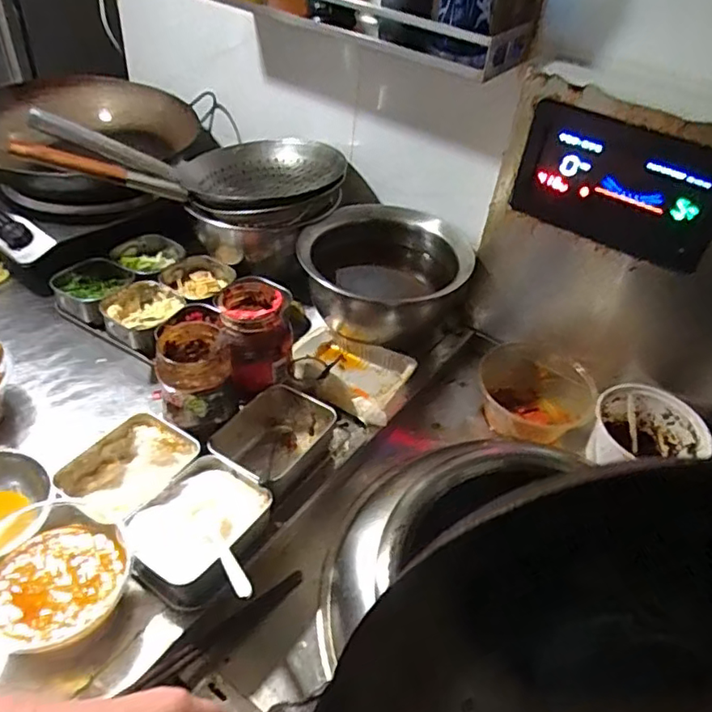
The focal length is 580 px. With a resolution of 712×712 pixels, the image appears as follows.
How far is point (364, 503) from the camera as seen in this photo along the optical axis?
0.73 meters

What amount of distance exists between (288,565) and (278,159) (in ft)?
2.32

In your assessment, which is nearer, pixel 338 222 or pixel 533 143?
pixel 533 143

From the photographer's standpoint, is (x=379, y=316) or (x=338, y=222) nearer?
(x=379, y=316)

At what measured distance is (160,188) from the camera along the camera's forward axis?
888mm

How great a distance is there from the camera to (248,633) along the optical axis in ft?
2.00

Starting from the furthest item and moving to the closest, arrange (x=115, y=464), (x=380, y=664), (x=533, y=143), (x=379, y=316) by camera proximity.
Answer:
(x=379, y=316) → (x=533, y=143) → (x=115, y=464) → (x=380, y=664)

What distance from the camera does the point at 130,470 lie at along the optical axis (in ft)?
2.26

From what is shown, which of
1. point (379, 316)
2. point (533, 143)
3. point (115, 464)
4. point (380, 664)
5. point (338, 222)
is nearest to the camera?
point (380, 664)

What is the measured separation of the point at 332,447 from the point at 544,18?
60.7 cm

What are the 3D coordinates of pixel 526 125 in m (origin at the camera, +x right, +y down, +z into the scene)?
(0.222, -0.299, 0.759)

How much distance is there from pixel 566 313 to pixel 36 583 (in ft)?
2.69

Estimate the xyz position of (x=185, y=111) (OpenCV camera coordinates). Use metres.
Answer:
(-0.334, -0.479, 1.143)

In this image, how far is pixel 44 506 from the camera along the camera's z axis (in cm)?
58.0

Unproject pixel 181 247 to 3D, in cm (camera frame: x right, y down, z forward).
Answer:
(-29.7, -18.5, 99.4)

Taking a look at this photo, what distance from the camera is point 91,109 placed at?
3.900 ft

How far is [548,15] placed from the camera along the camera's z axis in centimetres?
73.5

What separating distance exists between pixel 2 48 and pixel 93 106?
25.9cm

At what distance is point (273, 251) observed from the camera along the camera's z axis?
966mm

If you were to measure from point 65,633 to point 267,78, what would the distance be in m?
0.97

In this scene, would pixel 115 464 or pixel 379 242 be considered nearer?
pixel 115 464

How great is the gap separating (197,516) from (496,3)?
697mm

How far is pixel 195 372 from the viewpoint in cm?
64.4
